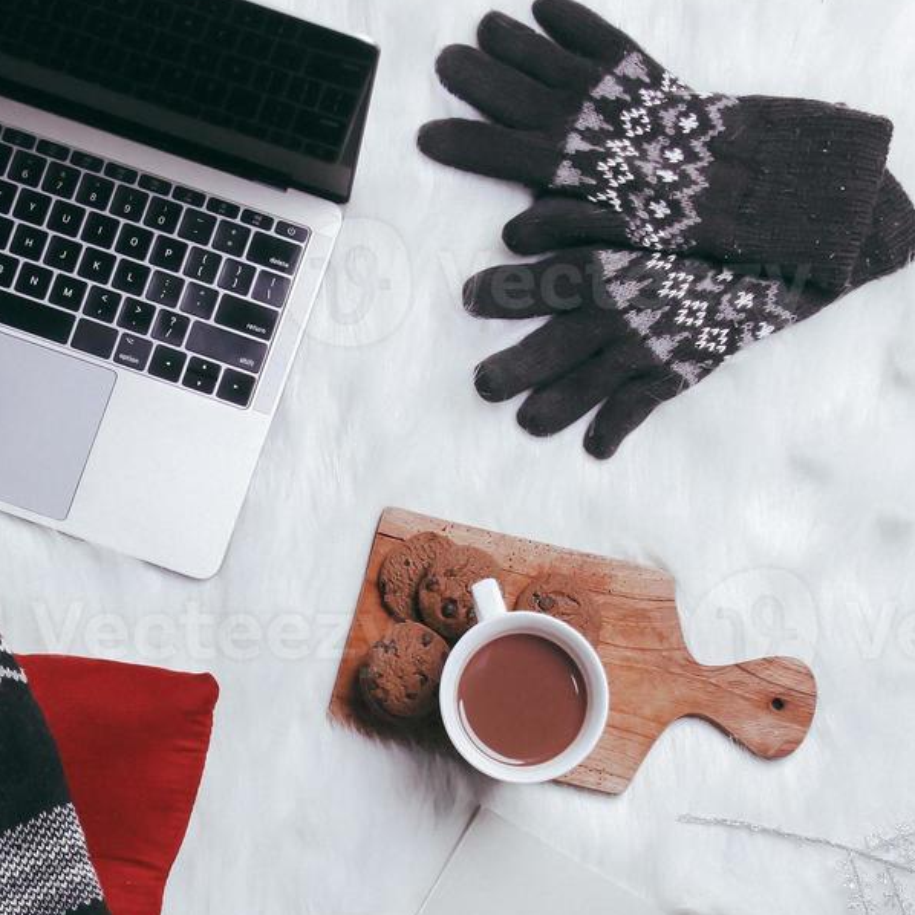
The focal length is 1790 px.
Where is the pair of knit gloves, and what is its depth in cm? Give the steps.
Position in the image: (654, 214)
Edge pixels: (424, 152), (906, 265)
Span in the image = √((906 − 424)² + (265 − 152)²) = 495 px
True span ≈ 27.6 cm
Depth = focal length × true span ÷ span in the image = 1790 × 27.6 ÷ 495 = 99.8 cm
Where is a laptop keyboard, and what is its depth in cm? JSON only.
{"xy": [37, 236], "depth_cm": 95.7}
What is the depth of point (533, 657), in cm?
93.1
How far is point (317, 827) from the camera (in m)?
0.96
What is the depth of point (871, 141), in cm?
100.1
